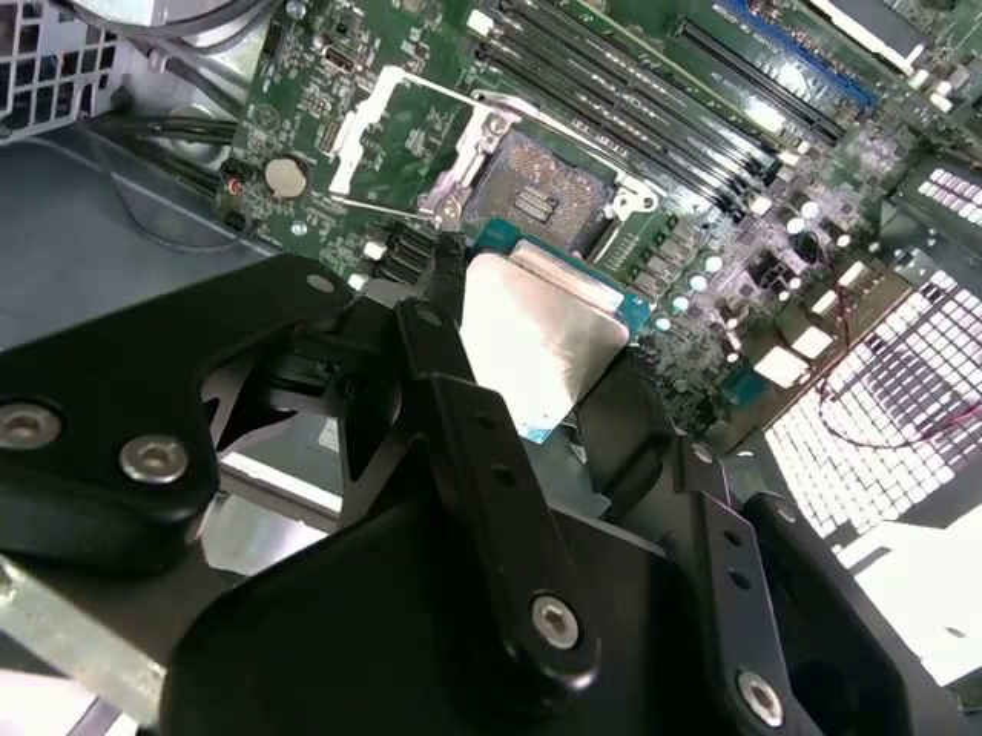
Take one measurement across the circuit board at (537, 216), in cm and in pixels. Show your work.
Physical size ≈ 32.6 cm
Opposite edges: (227, 216), (879, 216)
Size in pixels = 879 − 227 = 652 px
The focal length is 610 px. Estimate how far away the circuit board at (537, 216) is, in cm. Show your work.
Depth = focal length × physical size / size in pixels = 610 × 32.6 / 652 = 30.5 cm
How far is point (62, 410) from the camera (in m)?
0.061
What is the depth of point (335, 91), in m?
0.280
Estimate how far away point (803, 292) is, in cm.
31.5
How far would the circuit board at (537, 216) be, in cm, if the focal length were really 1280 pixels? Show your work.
Depth = focal length × physical size / size in pixels = 1280 × 32.6 / 652 = 64.0 cm
